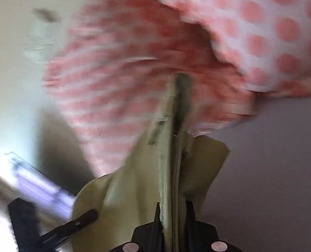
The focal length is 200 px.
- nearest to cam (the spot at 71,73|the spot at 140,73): The spot at 140,73.
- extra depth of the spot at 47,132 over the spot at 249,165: 0.684 meters.
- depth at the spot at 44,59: 0.567 meters.
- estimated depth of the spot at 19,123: 0.898 meters.
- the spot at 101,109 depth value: 0.460 meters.
